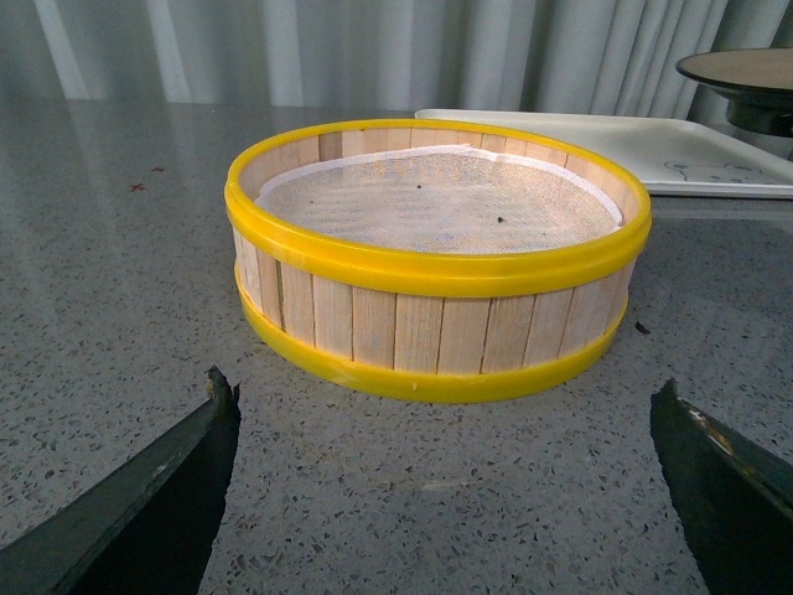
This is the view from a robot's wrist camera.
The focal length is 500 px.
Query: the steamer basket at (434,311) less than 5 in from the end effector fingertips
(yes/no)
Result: yes
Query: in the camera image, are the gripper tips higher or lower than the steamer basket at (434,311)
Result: lower
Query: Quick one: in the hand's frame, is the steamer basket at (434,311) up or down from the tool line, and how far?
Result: 1.0 in down
